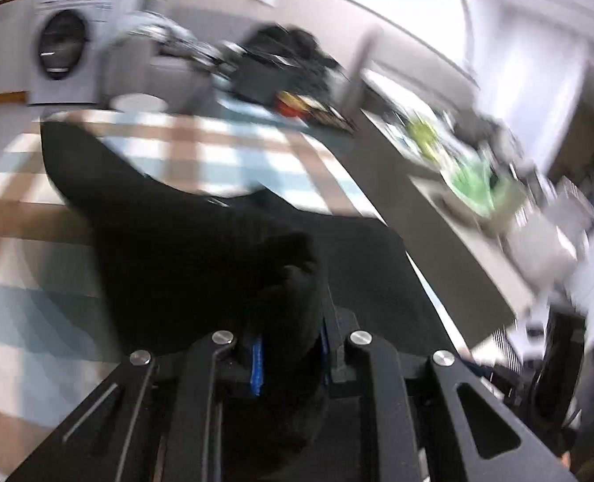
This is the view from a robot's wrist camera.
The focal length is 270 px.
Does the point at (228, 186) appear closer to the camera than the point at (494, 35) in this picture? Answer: Yes
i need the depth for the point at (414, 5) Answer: Roughly 85.5 in
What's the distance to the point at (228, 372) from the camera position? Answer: Roughly 2.7 in
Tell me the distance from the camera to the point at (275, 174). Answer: Roughly 19.4 in
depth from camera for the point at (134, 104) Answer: Roughly 45.6 in
